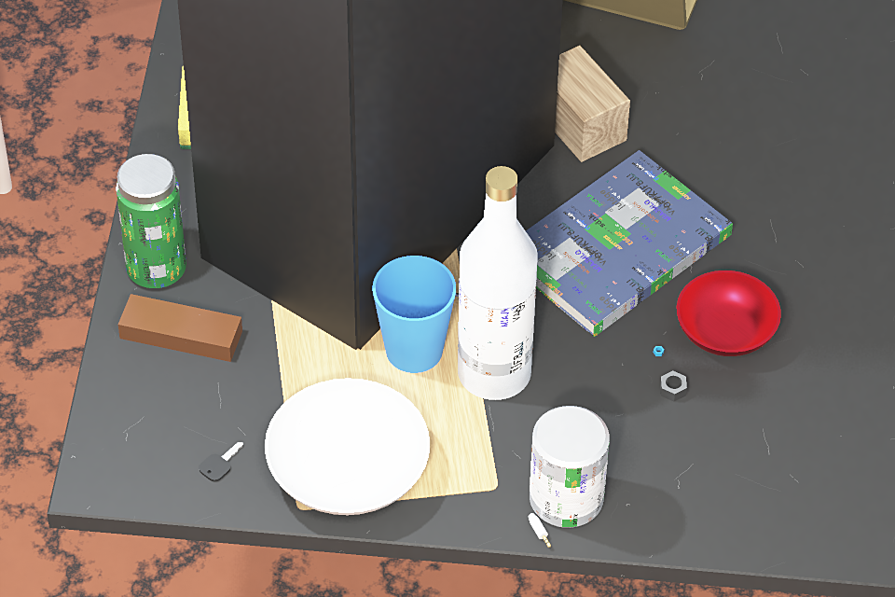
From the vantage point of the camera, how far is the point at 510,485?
2829 millimetres

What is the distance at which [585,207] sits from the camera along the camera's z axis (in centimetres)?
303.2

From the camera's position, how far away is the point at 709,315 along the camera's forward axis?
9.714ft

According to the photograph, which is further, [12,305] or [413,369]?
[12,305]

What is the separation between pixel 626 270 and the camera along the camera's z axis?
2979mm

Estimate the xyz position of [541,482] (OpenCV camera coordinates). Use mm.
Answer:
(91, 179, 2755)

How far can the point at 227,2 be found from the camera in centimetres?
265.1

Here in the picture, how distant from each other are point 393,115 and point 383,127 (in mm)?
17

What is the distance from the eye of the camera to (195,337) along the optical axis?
2912mm

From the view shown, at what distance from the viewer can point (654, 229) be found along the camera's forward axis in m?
3.014

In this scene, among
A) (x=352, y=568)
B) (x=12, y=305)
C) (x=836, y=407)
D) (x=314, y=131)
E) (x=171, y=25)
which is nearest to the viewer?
(x=314, y=131)

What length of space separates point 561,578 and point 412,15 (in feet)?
4.472

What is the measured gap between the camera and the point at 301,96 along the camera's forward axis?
8.791 feet

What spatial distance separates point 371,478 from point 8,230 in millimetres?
1524

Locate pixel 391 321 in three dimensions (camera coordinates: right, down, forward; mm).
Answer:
(-56, 23, 2840)

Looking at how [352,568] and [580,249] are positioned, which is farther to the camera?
[352,568]

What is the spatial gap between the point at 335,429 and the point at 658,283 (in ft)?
1.262

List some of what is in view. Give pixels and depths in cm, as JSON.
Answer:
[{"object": "bowl", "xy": [728, 312], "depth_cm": 296.3}, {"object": "block", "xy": [180, 327], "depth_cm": 291.9}]
